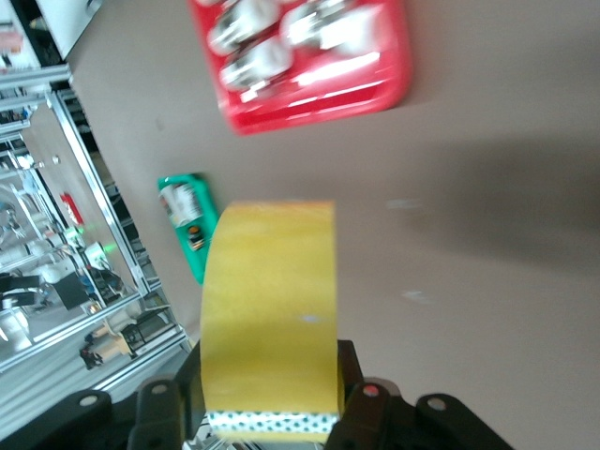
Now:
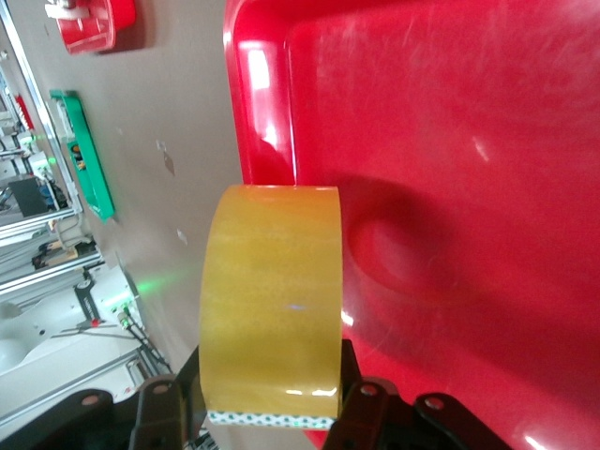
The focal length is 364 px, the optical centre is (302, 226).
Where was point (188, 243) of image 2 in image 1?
[432, 301]
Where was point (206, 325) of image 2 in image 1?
moved
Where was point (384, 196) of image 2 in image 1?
out of view
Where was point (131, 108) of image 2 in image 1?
[339, 173]
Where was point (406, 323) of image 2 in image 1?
out of view
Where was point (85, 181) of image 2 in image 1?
[196, 261]
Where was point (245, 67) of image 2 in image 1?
out of view
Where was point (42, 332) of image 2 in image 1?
hidden
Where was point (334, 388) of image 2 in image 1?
moved
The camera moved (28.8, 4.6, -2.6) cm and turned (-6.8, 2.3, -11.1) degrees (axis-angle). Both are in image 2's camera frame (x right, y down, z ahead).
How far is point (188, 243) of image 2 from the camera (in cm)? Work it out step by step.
Same point in image 1: (432, 301)
Lens distortion: small
With the camera's turn undone = (432, 301) rotated by (6.8, -2.3, 11.1) degrees = (401, 278)
Shift in x = 401 - 188 = 213 px
Pixels from centre = 401 - 302 = 99 px
Depth = (focal length * move right - pixels from centre * move ahead) / shift = (364 * 28.8 - 99 * (-2.6)) / 213 = (10483.2 - (-257.4)) / 213 = 10740.6 / 213 = 50.4 cm
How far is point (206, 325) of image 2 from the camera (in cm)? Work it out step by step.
Same point in image 1: it moved, so can't triangulate
Depth: about 12.0 cm
